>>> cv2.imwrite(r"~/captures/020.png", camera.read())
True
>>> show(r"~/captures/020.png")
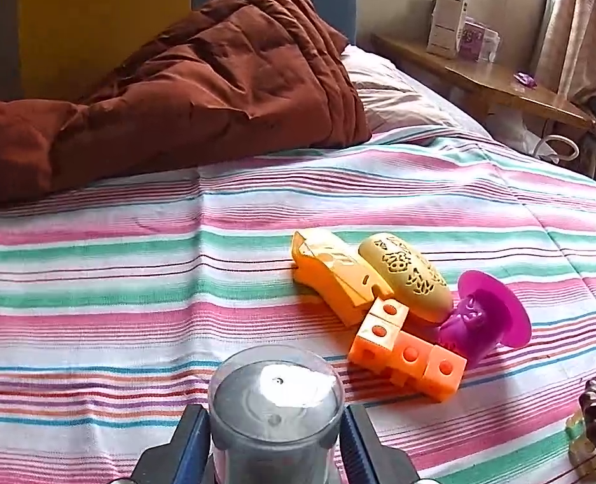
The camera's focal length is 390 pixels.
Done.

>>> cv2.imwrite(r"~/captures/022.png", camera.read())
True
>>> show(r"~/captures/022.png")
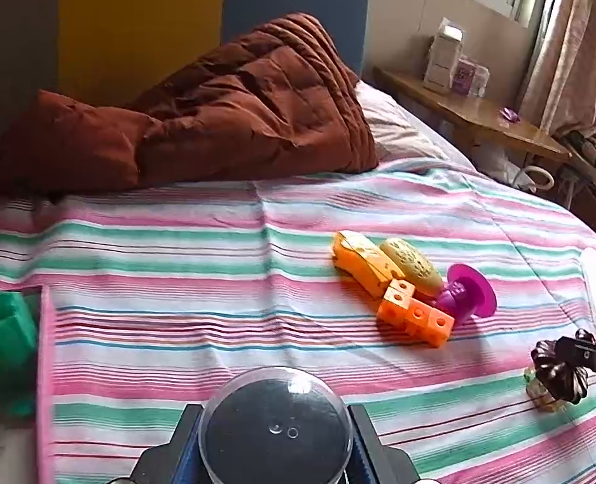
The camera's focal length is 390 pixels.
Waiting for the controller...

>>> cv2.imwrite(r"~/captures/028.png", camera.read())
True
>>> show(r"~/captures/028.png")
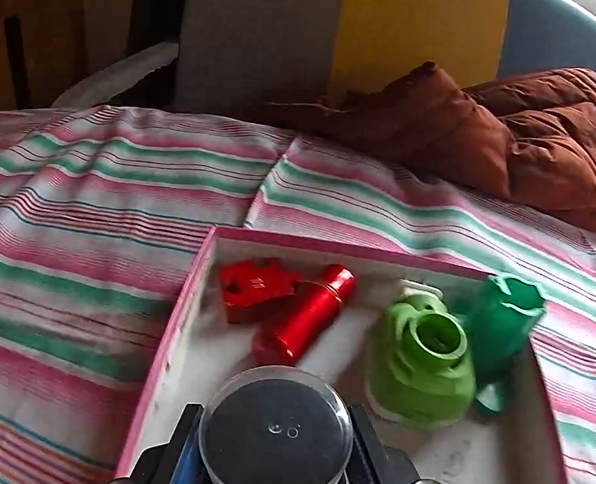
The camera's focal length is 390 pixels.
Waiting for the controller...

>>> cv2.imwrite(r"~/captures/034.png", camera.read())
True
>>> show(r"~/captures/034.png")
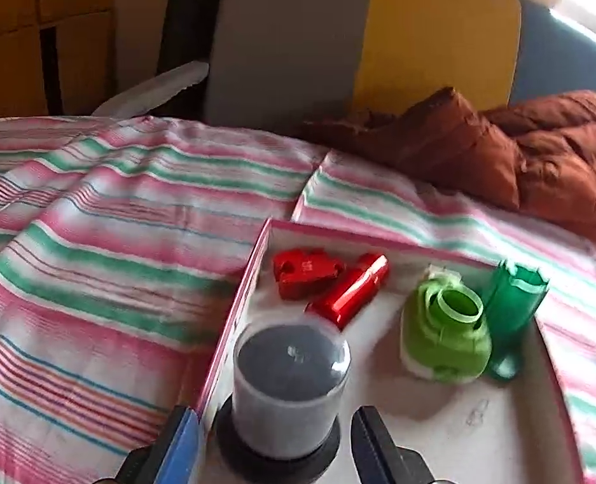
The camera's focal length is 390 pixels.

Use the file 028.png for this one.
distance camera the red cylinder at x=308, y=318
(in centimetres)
18.9 cm

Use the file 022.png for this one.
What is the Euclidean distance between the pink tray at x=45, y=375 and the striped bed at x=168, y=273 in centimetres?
13.9 cm

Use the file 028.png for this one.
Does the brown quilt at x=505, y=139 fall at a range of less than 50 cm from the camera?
Yes

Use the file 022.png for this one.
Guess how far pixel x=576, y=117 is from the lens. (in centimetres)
136.4 cm

